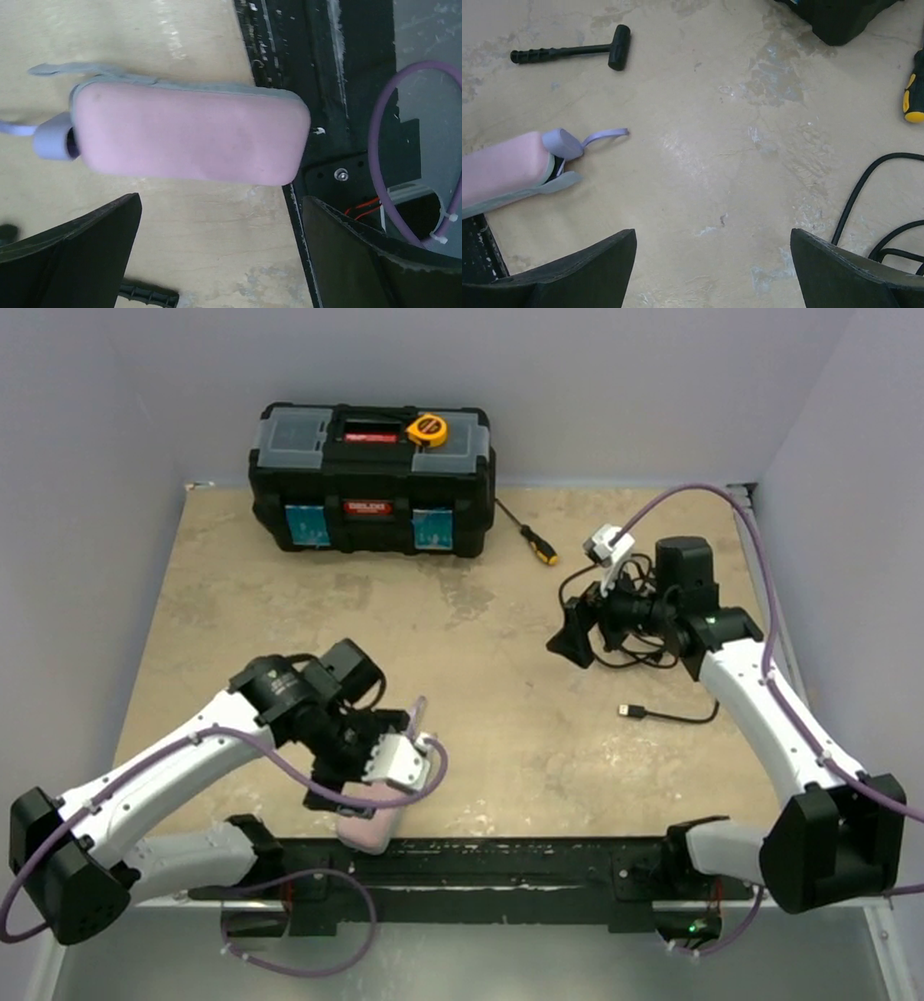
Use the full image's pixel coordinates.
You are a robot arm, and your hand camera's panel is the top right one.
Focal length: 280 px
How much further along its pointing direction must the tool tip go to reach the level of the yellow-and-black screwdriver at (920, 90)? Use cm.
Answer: 20.4 cm
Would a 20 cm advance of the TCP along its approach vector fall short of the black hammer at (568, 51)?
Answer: yes
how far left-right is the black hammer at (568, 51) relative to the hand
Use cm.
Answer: 22.9 cm to the left
